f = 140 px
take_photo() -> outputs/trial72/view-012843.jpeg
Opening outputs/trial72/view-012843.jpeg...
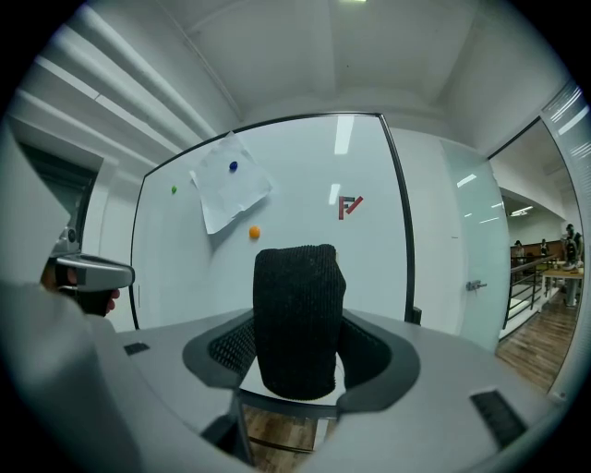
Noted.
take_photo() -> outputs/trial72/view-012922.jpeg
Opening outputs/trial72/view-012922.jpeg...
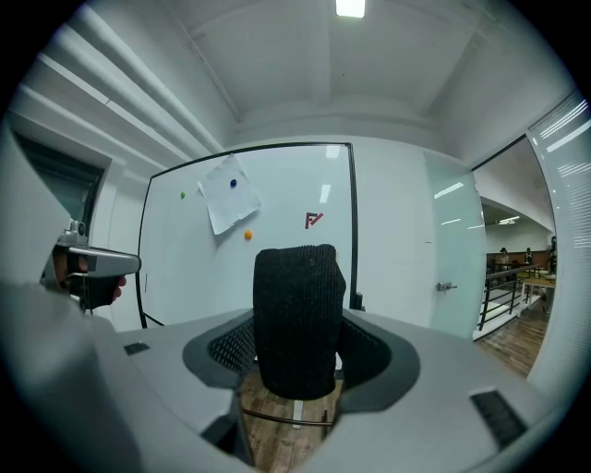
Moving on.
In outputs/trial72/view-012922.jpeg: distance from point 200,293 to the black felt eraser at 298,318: 61 cm
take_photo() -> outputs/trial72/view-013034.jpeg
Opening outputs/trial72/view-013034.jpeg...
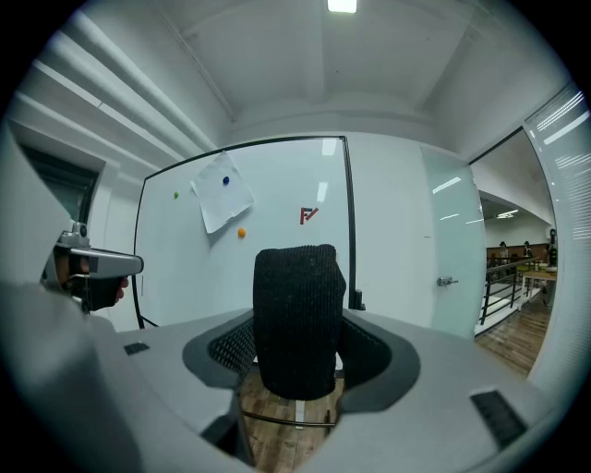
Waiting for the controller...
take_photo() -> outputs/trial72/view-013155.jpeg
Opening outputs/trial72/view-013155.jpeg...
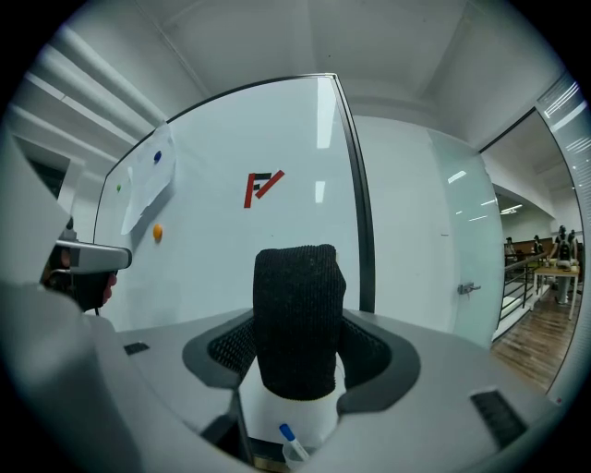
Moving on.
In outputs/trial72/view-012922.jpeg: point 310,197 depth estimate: 48 cm
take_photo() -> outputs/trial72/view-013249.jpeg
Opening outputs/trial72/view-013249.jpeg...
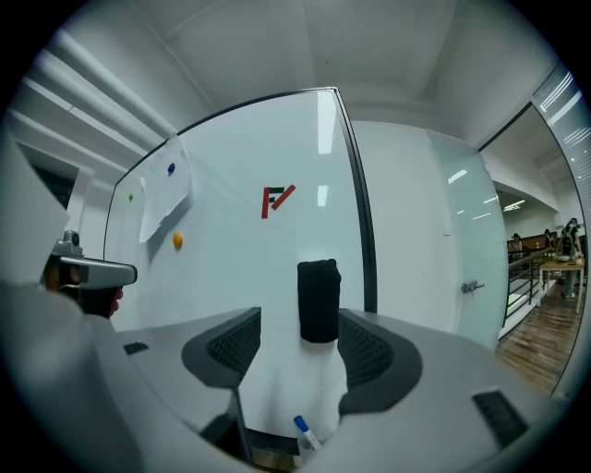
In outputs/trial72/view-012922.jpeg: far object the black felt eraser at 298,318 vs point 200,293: point 200,293
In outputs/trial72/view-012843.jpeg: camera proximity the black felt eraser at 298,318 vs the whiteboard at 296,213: the black felt eraser
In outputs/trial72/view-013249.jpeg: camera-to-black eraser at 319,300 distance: 18 cm
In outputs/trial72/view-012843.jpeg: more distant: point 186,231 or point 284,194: point 186,231
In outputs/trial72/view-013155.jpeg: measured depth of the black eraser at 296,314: 8 cm
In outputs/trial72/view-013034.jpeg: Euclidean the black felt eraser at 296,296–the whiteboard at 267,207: 43 cm
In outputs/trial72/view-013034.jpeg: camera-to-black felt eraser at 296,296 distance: 8 cm
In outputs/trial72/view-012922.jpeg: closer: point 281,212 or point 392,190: point 281,212
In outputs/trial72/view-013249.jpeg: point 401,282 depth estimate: 79 cm
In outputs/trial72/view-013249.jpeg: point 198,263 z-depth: 24 cm
